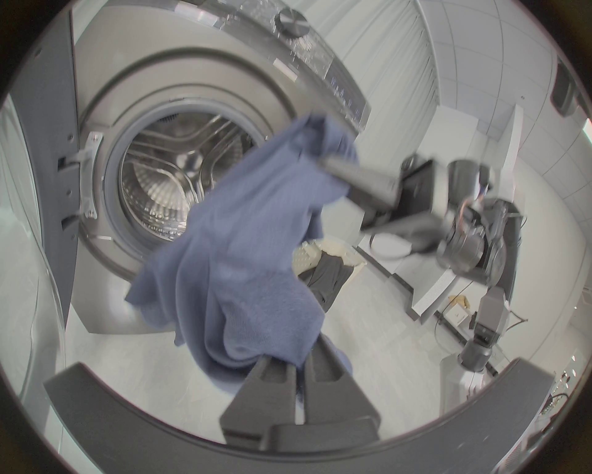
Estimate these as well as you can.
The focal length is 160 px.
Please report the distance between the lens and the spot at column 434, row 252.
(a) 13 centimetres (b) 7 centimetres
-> (a)
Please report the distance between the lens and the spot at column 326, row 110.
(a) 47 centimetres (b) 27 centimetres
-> (b)
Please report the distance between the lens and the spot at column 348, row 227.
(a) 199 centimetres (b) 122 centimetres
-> (a)
